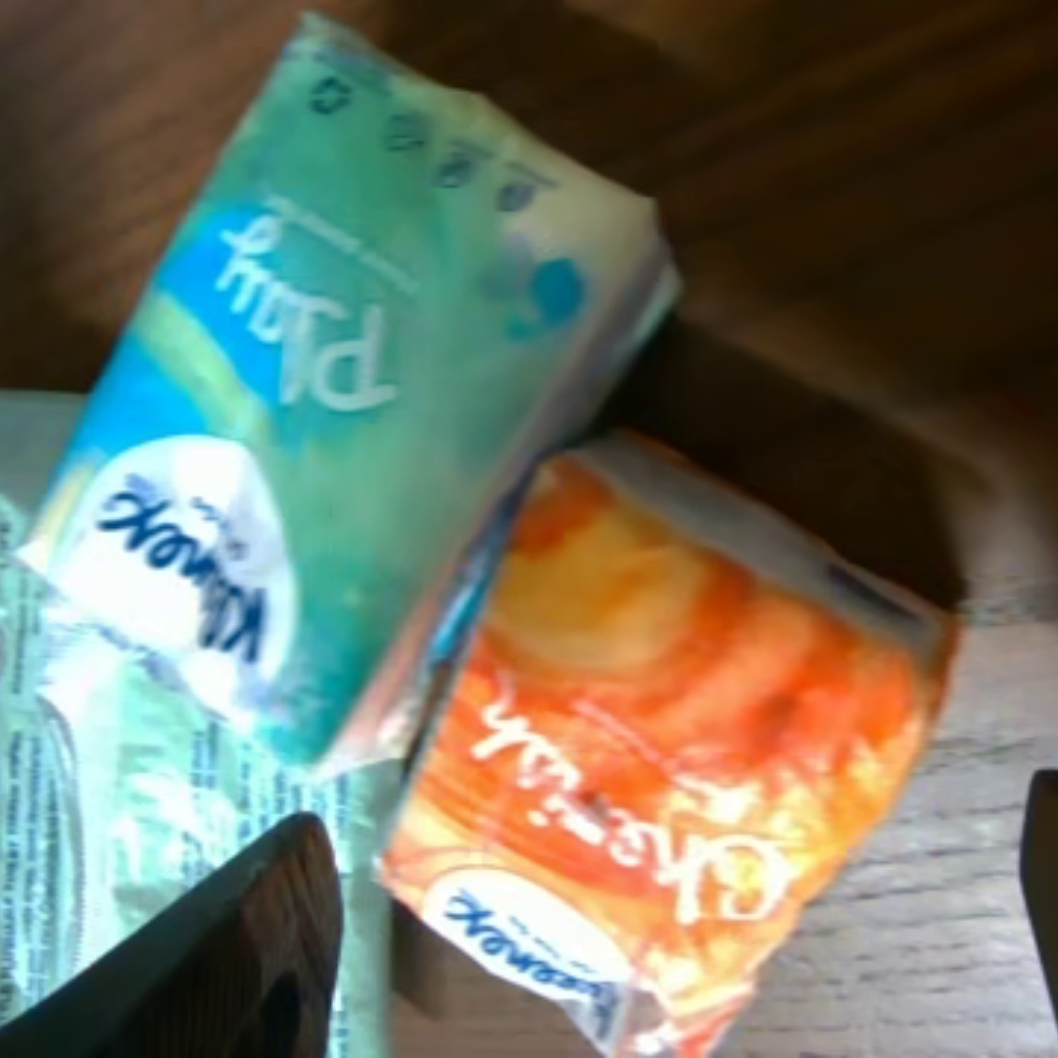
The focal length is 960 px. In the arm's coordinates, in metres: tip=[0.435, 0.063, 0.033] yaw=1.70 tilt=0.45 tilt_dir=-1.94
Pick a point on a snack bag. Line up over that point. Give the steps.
Snack bag: at (695, 700)
Spot straight below the gripper: (695, 812)
Offset right in the picture: about 0.000 m
Offset up in the picture: about 0.013 m
Picture right, in the arm's axes = (cos(yaw), sin(yaw)) = (cos(1.70), sin(1.70)) = (-0.129, 0.992)
Picture up, in the arm's axes = (-sin(yaw), cos(yaw)) = (-0.992, -0.129)
Move = offset right * picture right + offset up * picture up = 0.000 * (-0.129, 0.992) + 0.013 * (-0.992, -0.129) = (-0.013, -0.002) m
New position = tip + move = (0.435, 0.063) + (-0.013, -0.002) = (0.422, 0.061) m
Length of the move = sqrt((-0.013)^2 + (-0.002)^2) = 0.013 m
Lined up before moving (within 0.02 m)? 0.013 < 0.02, so yes
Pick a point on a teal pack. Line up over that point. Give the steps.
Teal pack: at (119, 792)
Spot straight below the gripper: (695, 812)
Offset right in the picture: about -0.088 m
Offset up in the picture: about -0.014 m (as if seen from straight overhead; perspective puts the point's pixel above the landing spot)
Picture right, in the arm's axes = (cos(yaw), sin(yaw)) = (cos(1.70), sin(1.70)) = (-0.129, 0.992)
Picture up, in the arm's axes = (-sin(yaw), cos(yaw)) = (-0.992, -0.129)
Move = offset right * picture right + offset up * picture up = -0.088 * (-0.129, 0.992) + (-0.014) * (-0.992, -0.129) = (0.025, -0.085) m
New position = tip + move = (0.435, 0.063) + (0.025, -0.085) = (0.460, -0.022) m
Length of the move = sqrt(0.025^2 + (-0.085)^2) = 0.089 m
Lined up before moving (within 0.02 m)? 0.089 >= 0.02, so no
